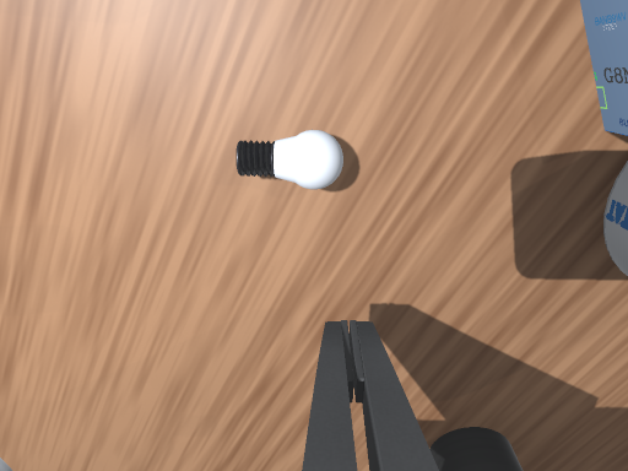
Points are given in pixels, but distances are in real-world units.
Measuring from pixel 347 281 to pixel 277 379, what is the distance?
0.06 metres

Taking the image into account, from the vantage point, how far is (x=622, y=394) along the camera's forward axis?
0.17 m

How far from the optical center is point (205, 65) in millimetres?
121

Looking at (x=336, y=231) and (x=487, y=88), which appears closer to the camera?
(x=487, y=88)

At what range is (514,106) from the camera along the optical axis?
12.2cm

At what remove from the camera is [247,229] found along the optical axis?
14.4cm

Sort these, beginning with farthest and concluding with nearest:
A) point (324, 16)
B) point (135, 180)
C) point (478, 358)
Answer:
point (478, 358) → point (135, 180) → point (324, 16)

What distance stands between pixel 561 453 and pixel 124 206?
0.23 m

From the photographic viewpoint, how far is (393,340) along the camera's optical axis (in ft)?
0.53

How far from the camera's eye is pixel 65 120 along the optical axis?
0.13 meters

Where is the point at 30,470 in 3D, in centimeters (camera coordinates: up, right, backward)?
(-13.3, -16.1, -21.1)

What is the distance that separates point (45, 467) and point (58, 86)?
0.687 feet

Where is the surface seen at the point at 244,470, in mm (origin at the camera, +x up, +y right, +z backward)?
(-128, -38, -203)

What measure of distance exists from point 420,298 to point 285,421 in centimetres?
9.4

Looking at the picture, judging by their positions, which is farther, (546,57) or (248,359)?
(248,359)

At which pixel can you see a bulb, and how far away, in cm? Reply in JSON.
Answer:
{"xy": [293, 158], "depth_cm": 11.5}

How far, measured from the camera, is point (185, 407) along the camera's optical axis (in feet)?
0.61

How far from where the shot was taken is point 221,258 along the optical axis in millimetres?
150
